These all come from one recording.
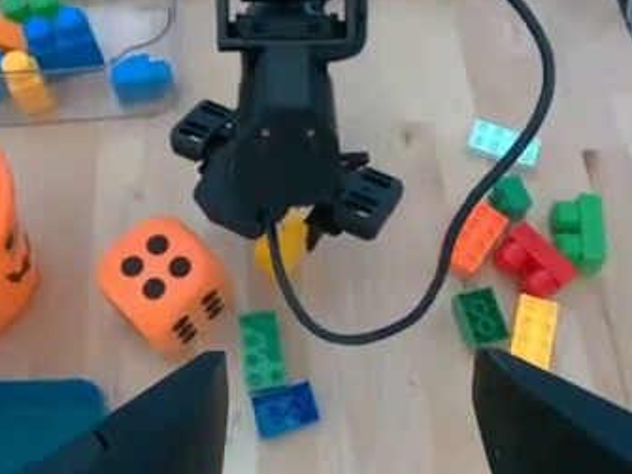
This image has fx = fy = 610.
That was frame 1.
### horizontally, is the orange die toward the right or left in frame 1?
Left

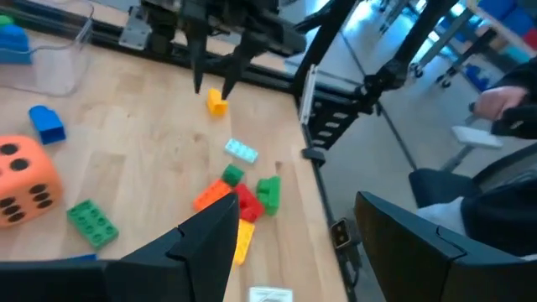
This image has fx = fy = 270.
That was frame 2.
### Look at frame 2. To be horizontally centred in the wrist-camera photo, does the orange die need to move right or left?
Right

